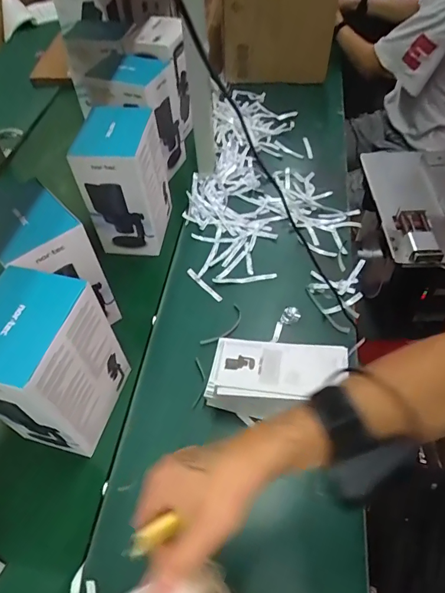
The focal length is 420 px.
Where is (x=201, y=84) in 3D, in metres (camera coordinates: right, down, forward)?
(-0.041, -0.416, 0.813)

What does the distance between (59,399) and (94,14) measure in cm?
103.9

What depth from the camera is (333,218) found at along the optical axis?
869 mm

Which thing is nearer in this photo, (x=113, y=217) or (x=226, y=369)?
(x=226, y=369)

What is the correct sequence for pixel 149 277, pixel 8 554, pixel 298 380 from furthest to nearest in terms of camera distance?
pixel 149 277 → pixel 8 554 → pixel 298 380

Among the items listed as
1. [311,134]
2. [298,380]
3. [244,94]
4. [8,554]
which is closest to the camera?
[298,380]

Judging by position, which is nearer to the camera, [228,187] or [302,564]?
[302,564]

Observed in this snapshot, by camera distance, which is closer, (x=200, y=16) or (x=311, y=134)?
(x=200, y=16)

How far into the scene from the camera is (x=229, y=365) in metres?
0.603

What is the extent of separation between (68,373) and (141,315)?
0.444 metres

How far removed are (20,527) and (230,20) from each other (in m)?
1.201

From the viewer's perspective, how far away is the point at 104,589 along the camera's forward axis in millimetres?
507

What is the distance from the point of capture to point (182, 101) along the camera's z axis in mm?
981

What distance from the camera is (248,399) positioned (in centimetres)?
58.9

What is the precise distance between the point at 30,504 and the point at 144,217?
532mm

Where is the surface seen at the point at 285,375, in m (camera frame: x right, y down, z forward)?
(0.089, 0.112, 0.585)

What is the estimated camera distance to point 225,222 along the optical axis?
2.859ft

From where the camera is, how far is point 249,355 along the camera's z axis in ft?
1.990

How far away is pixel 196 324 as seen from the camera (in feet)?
2.445

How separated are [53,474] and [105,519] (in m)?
0.228

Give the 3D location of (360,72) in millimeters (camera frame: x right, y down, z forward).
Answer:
(385, -625, 1159)

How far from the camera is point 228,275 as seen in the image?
30.68 inches

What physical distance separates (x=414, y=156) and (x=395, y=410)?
0.755 meters
